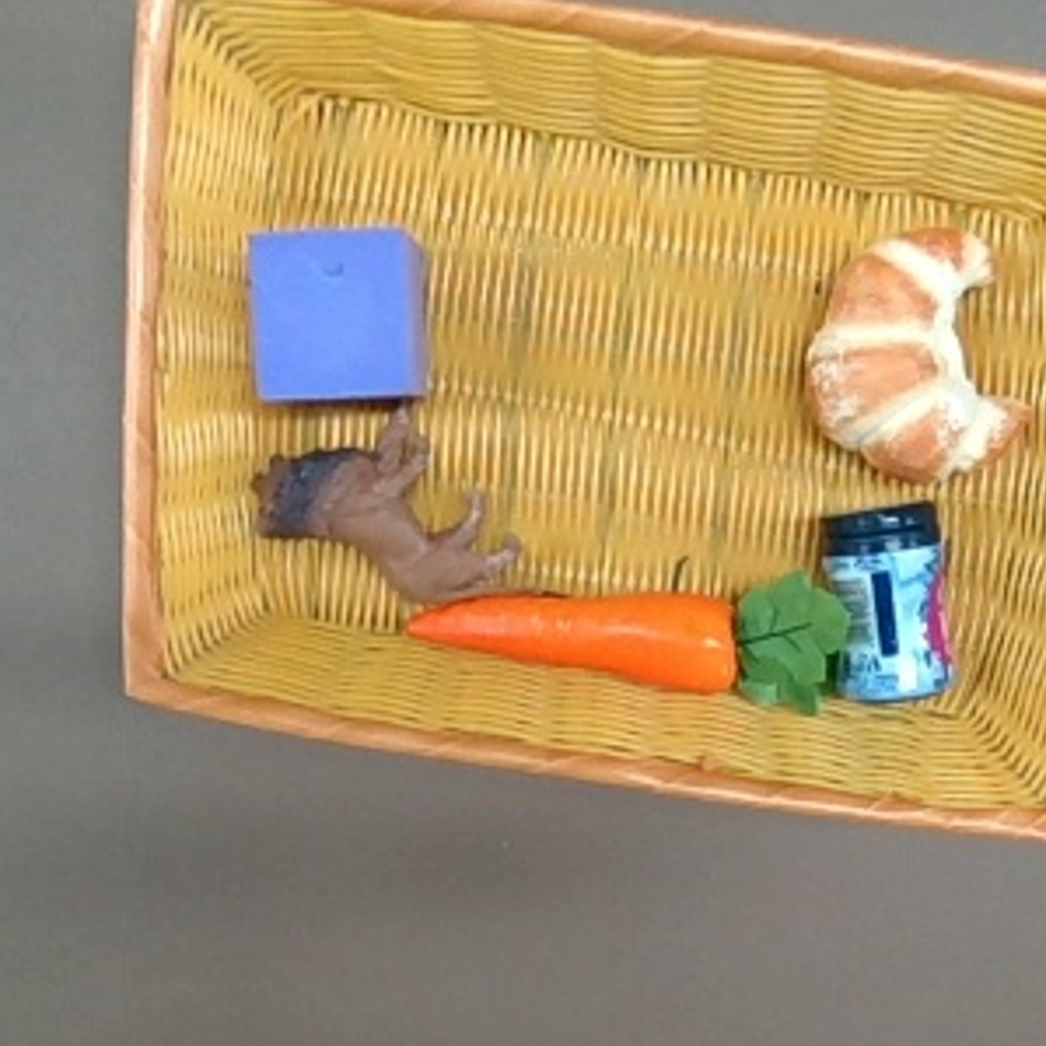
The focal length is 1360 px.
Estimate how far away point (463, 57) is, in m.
0.504
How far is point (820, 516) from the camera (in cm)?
57.7
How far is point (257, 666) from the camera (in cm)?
55.2
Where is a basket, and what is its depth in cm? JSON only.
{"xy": [634, 194], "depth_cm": 55.6}
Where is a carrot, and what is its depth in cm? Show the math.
Position in the image: (666, 641)
Edge pixels: (432, 641), (736, 641)
Span in the image = 736 − 432 = 304 px
Real span ≈ 12.8 cm
Depth = focal length × real span ÷ span in the image = 1360 × 12.8 ÷ 304 = 57.3 cm
